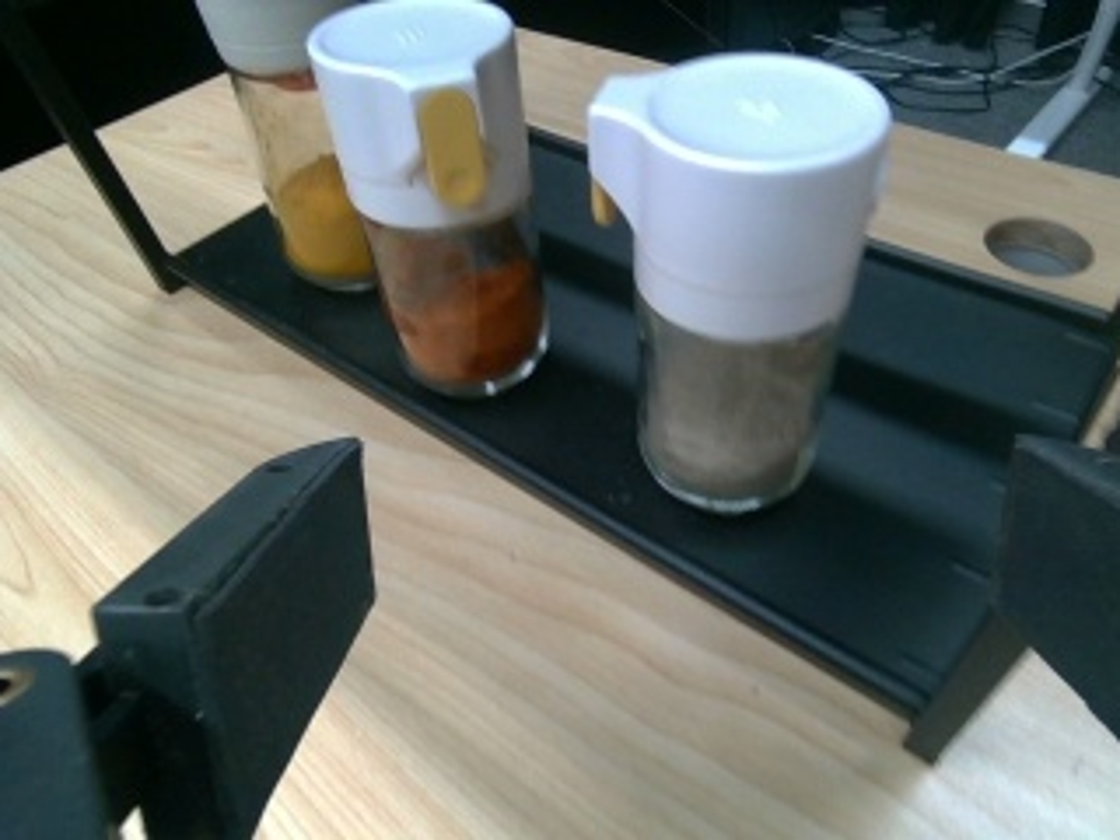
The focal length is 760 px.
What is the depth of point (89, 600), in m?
0.262
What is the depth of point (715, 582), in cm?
23.6
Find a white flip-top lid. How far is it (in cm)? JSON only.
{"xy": [736, 138], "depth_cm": 16.9}
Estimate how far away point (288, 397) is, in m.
0.325
